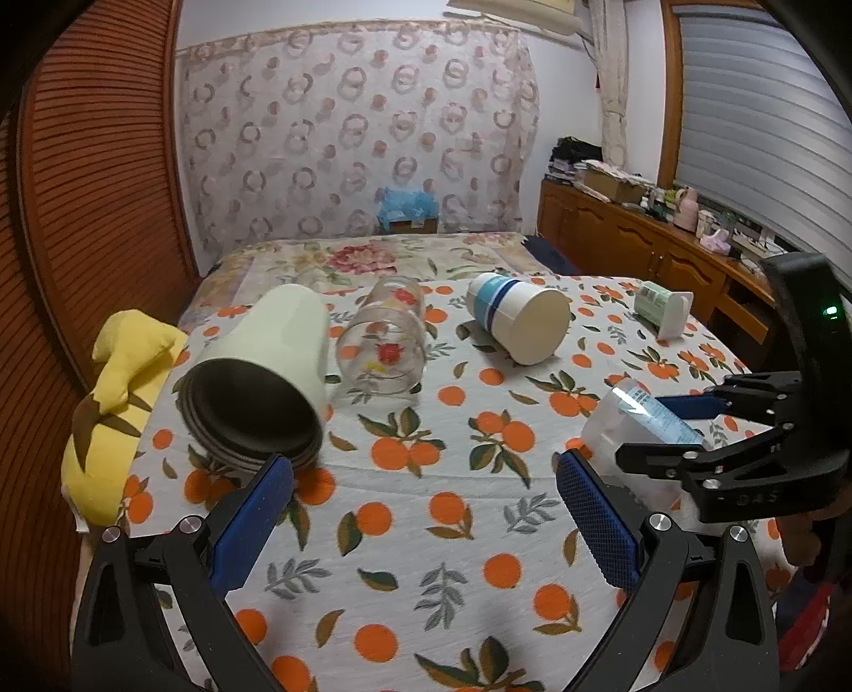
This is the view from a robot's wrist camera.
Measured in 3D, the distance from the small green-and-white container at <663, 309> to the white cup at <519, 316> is 22 centimeters.
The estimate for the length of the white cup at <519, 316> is 10 centimeters.
